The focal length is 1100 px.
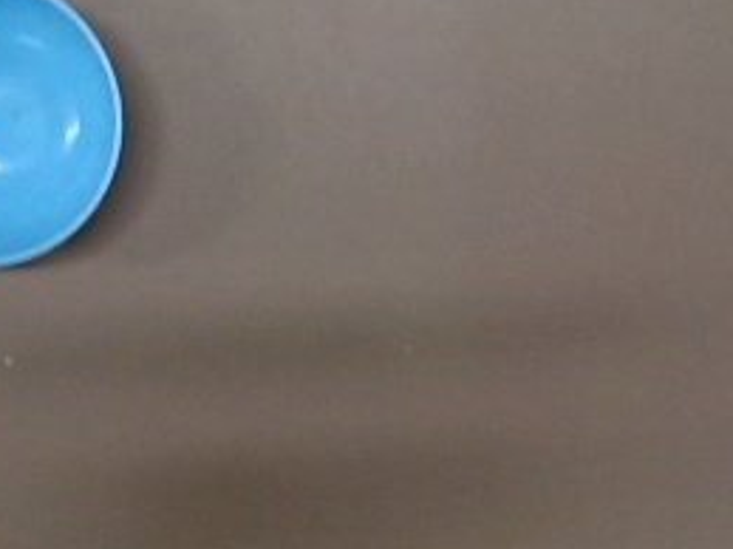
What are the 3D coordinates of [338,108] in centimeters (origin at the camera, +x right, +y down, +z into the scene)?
(-1.4, -8.2, 54.7)

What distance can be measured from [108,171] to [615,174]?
251mm

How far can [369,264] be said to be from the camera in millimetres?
559

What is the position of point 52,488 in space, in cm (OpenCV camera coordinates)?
(-16.4, 11.2, 56.8)

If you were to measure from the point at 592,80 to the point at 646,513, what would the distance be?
22.9 centimetres

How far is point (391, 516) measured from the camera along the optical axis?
579mm

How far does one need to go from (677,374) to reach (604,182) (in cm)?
10.9

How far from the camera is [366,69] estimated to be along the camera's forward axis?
1.788ft

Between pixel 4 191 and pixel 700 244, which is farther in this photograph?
pixel 700 244

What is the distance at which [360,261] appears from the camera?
1.833ft

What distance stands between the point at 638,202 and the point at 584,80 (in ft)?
0.22

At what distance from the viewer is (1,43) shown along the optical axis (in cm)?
51.5

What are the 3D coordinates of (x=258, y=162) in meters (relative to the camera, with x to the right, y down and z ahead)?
(-0.054, -0.056, 0.549)

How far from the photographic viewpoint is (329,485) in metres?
0.57

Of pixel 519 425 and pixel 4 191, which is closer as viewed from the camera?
pixel 4 191

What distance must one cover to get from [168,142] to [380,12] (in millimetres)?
123

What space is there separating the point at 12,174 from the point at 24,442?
14.1cm

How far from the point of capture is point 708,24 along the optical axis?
1.805ft

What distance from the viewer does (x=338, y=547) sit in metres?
0.58

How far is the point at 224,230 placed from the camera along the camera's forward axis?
0.55m
